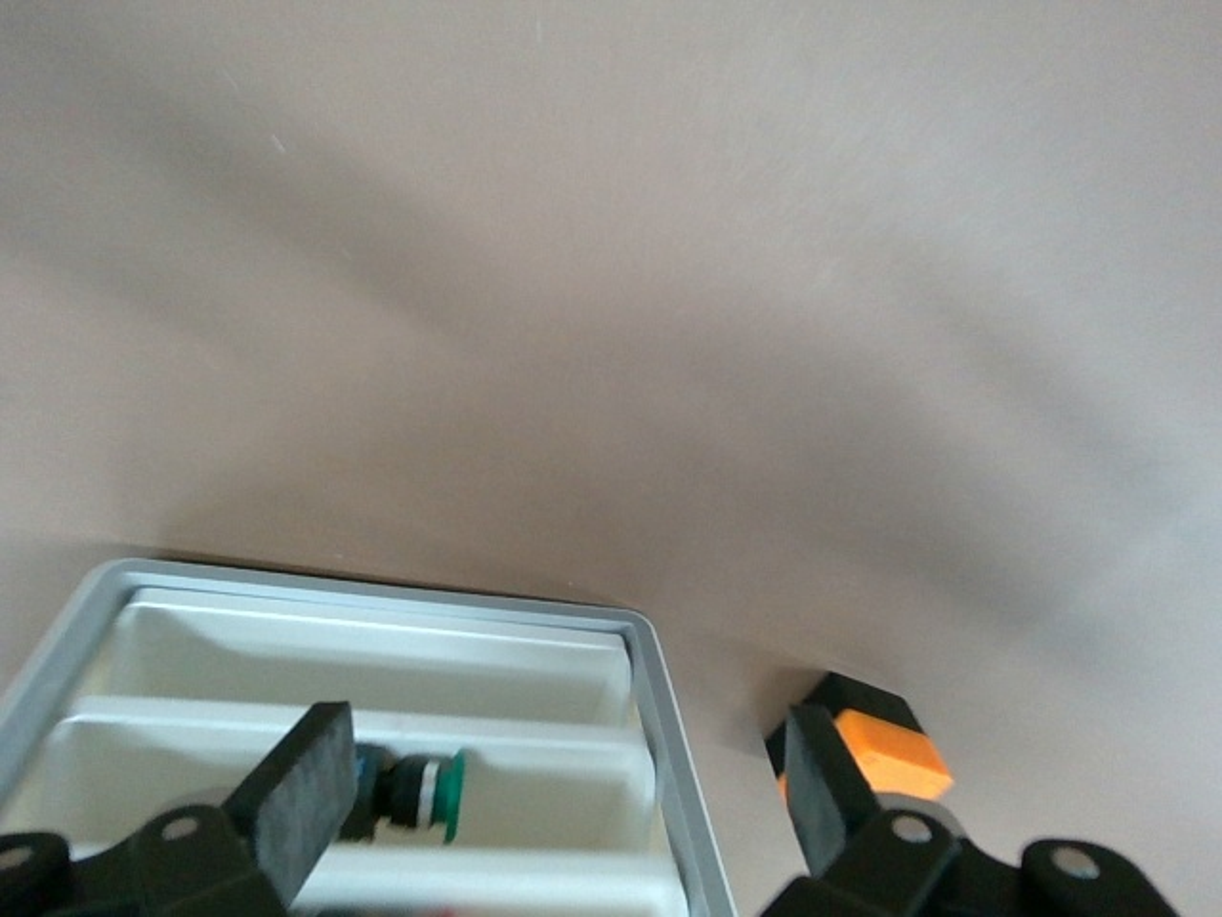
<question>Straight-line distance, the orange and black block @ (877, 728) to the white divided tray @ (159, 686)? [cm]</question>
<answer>Approximately 40.6 cm.</answer>
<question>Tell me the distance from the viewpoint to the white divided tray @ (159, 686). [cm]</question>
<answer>Approximately 37.2 cm.</answer>
